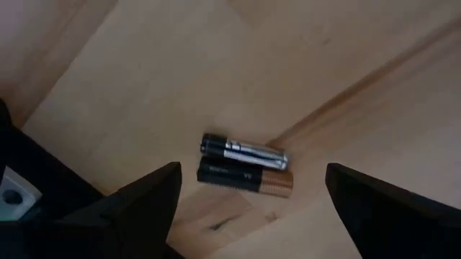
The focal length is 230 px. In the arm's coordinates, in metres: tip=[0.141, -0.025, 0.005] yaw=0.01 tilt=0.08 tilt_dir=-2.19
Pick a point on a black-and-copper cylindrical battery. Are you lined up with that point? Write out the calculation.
Black-and-copper cylindrical battery: at (225, 172)
Where the gripper would land: (253, 164)
Gap right in the picture ≈ -0.014 m
Gap up in the picture ≈ -0.003 m
Picture right, in the arm's axes = (cos(yaw), sin(yaw)) = (cos(0.01), sin(0.01)) = (1.000, 0.010)
Picture up, in the arm's axes = (-sin(yaw), cos(yaw)) = (-0.010, 1.000)
Move = gap right × picture right + gap up × picture up = -0.014 × (1.000, 0.010) + (-0.003) × (-0.010, 1.000) = (-0.014, -0.003) m
New position = tip + move = (0.141, -0.025) + (-0.014, -0.003) = (0.127, -0.028) m
Length of the move = √((-0.014)² + (-0.003)²) = 0.014 m
Lined up (within 0.02 m)? 0.014 < 0.02, so yes
